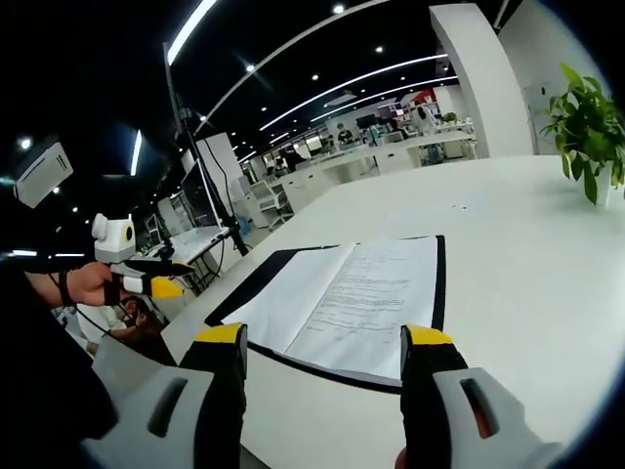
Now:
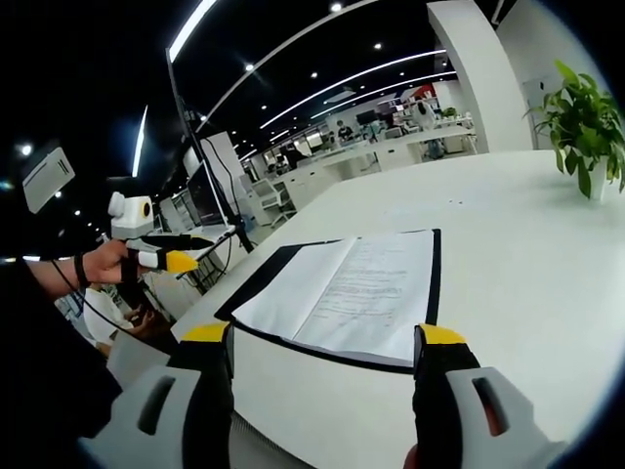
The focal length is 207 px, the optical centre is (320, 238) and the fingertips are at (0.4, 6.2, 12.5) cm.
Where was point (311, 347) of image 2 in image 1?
[304, 363]
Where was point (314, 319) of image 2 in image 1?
[309, 332]
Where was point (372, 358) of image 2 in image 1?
[370, 377]
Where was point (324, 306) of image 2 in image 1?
[319, 318]
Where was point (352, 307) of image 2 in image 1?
[349, 320]
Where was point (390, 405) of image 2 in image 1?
[386, 425]
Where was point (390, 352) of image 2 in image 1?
[390, 372]
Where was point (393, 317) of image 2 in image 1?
[394, 333]
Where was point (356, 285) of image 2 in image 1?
[354, 296]
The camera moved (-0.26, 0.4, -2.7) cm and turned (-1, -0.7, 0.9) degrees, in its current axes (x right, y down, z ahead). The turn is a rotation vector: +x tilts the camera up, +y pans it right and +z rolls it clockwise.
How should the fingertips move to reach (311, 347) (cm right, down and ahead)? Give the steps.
Match in image 1: (304, 363)
Lens distortion: too large to triangulate
Depth ≈ 27.0 cm
Right of the camera ≈ -1.3 cm
Down from the camera ≈ 15.7 cm
Offset = (right, down, depth) - fingertips = (-1.3, 15.7, 27.0) - (0.4, 6.2, 12.5) = (-1.7, 9.5, 14.5) cm
Would closing now pinch that exact spot? no
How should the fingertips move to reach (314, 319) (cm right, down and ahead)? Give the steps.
Match in image 1: (309, 332)
Lens distortion: small
With the camera's turn undone = (309, 332) rotated by (1, 0.7, -0.9) degrees = (313, 328)
Parallax in y = 328 - 319 = 9 px, too small to triangulate
Depth ≈ 31.4 cm
Right of the camera ≈ -0.9 cm
Down from the camera ≈ 13.0 cm
Offset = (right, down, depth) - fingertips = (-0.9, 13.0, 31.4) - (0.4, 6.2, 12.5) = (-1.3, 6.8, 18.9) cm
Would closing now pinch that exact spot? no
